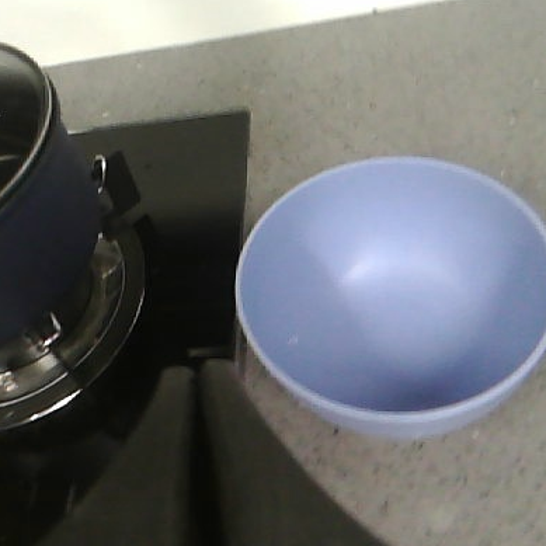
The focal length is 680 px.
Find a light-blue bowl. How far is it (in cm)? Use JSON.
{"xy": [399, 281], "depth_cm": 39.6}
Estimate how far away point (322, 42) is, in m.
0.565
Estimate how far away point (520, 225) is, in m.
0.337
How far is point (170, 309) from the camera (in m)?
0.430
